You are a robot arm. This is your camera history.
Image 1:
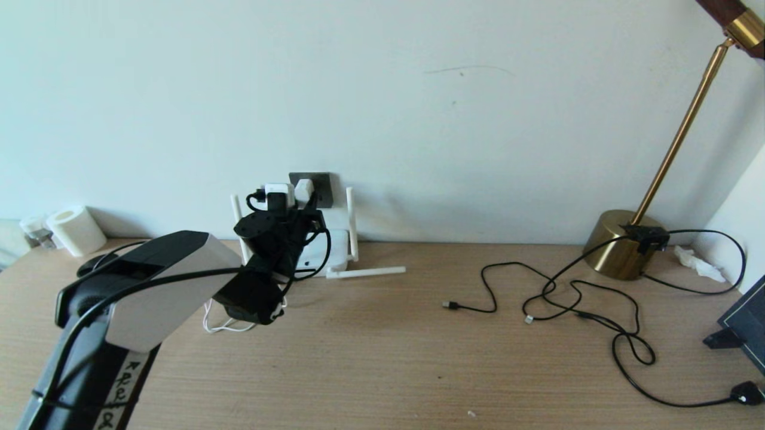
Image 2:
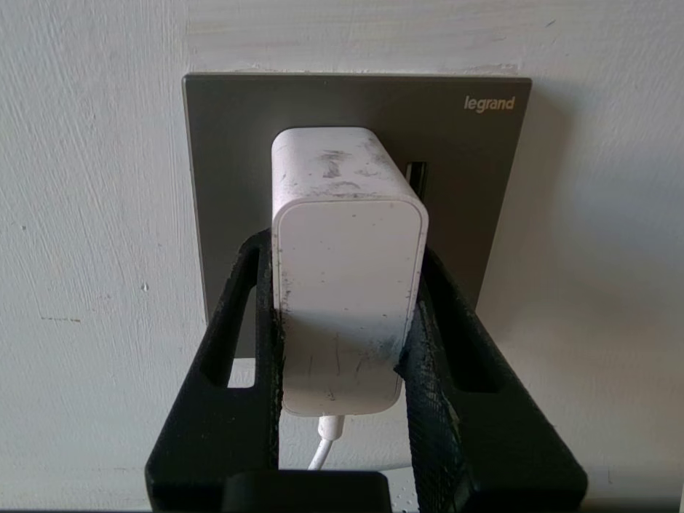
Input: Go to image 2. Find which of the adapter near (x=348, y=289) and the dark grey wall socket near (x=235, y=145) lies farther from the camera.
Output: dark grey wall socket
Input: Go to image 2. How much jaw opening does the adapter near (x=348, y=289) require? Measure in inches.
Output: 1.2
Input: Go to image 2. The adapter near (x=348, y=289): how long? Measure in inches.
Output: 2.9
